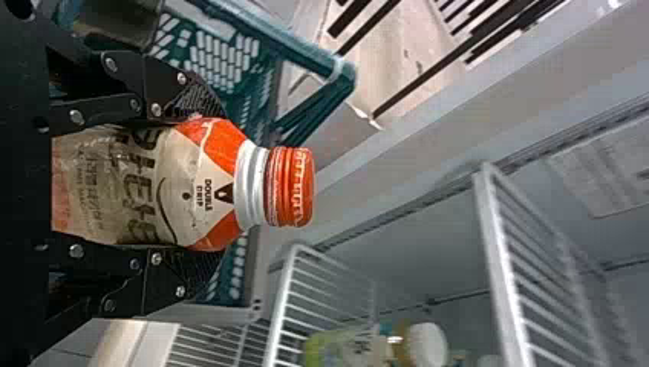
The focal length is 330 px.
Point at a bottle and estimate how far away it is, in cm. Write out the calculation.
Location: (167, 185)
Opposite edges: (182, 123), (182, 245)
Apparent size = 245 − 123 = 122 px
True size ≈ 5.1 cm
Depth = focal length × true size / apparent size = 330 × 5.1 / 122 = 13.8 cm
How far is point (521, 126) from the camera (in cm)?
28.9
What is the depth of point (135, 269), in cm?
11.8
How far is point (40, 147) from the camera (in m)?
0.081
